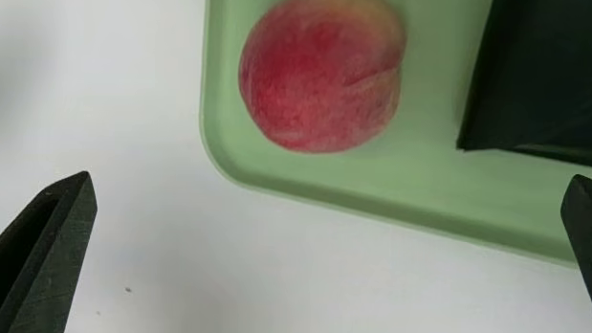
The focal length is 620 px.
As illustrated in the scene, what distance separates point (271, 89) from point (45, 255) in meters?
0.166

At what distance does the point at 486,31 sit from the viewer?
25.8 centimetres

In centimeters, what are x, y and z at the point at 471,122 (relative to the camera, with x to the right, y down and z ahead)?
(6.9, -1.7, 25.2)

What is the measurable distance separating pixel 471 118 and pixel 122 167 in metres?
0.231

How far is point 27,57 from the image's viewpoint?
16.52 inches

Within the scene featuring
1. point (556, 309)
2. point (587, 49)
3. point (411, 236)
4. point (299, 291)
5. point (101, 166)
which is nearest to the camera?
point (587, 49)

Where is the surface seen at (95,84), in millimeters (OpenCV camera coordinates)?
(-127, -51, 394)

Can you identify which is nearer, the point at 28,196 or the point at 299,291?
the point at 299,291

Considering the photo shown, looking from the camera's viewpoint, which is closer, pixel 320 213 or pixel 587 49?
pixel 587 49

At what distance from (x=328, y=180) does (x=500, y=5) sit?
0.121 metres

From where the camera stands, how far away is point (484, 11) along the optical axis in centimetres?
27.8

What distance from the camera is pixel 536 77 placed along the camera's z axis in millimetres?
239

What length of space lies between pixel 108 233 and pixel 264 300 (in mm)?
124

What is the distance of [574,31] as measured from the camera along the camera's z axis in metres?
0.231

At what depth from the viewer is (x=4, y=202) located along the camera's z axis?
45.7 centimetres

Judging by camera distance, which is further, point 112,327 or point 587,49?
point 112,327

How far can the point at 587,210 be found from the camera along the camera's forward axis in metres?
0.112

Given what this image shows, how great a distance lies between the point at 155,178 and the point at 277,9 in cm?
15.9

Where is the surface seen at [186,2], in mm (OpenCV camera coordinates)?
(-61, -90, 351)

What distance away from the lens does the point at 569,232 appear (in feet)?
0.394

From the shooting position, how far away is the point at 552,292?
11.12 inches

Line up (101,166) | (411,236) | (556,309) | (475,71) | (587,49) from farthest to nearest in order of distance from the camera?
(101,166) > (411,236) > (556,309) > (475,71) > (587,49)

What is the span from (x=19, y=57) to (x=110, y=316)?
0.616 ft
